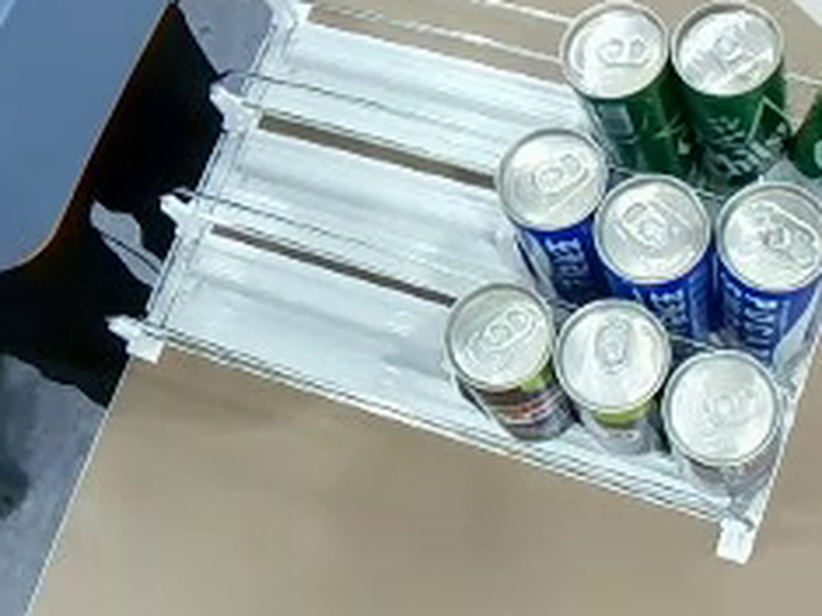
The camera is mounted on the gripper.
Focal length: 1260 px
To blur out the green can located at (x=725, y=47) for privacy, which half of the image can stay sharp, left or right?
left
Viewed upside down, would the dark blue can located at (x=655, y=239) look lower in the photo than the green can located at (x=725, y=47)?
no
